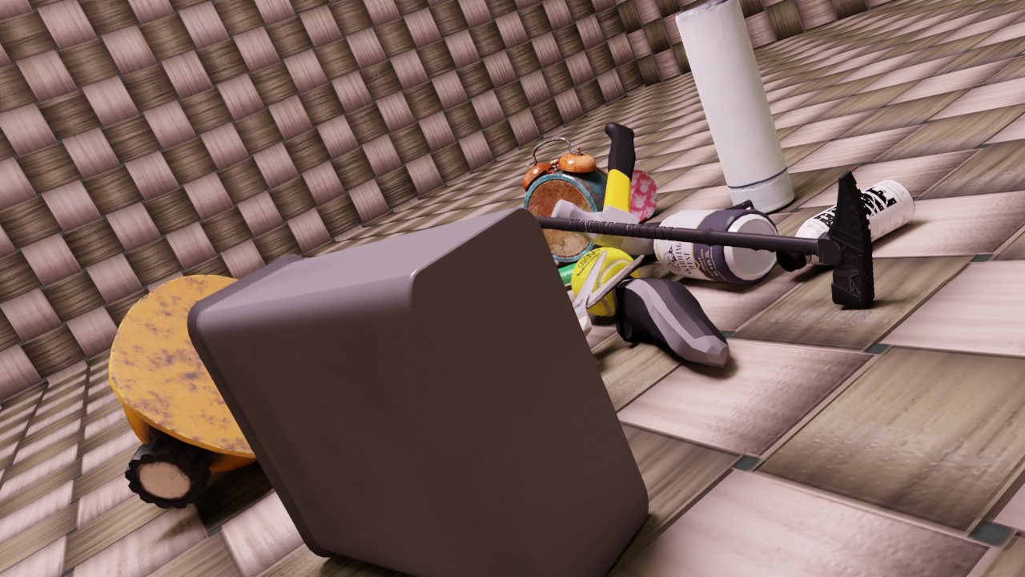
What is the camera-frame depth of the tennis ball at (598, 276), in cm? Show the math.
Edge pixels: (614, 248), (591, 316)
Physical span across the line of sight ~ 6.9 cm
Span in pixels = sqrt((614 - 591)**2 + (316 - 248)**2) = 72 px
Focal length ~ 730 px
Depth = focal length * physical span / span in pixels = 730 * 6.9 / 72 = 70.0 cm
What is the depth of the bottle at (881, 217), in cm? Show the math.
Edge pixels: (780, 261), (909, 191)
Physical span across the line of sight ~ 12.0 cm
Span in pixels = sqrt((909 - 780)**2 + (261 - 191)**2) = 147 px
Depth = focal length * physical span / span in pixels = 730 * 12.0 / 147 = 59.6 cm
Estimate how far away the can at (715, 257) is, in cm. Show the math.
Edge pixels: (654, 252), (775, 252)
Physical span across the line of sight ~ 11.1 cm
Span in pixels = 775 - 654 = 121 px
Depth = focal length * physical span / span in pixels = 730 * 11.1 / 121 = 67.0 cm
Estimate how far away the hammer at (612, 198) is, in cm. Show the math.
Edge pixels: (610, 122), (610, 247)
Physical span across the line of sight ~ 14.3 cm
Span in pixels = 247 - 122 = 125 px
Depth = focal length * physical span / span in pixels = 730 * 14.3 / 125 = 83.5 cm
